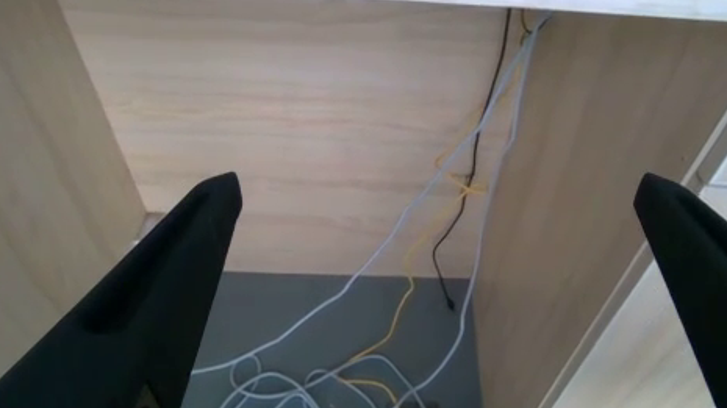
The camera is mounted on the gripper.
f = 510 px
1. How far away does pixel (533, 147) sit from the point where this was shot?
726 mm.
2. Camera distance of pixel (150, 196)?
984 mm.
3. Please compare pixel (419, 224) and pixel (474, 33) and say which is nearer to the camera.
Pixel (474, 33).
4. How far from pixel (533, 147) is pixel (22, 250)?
689 mm.
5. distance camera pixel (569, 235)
591 mm.
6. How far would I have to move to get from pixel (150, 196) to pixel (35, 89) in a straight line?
341 mm.
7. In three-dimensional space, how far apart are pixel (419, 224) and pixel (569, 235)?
455 mm.
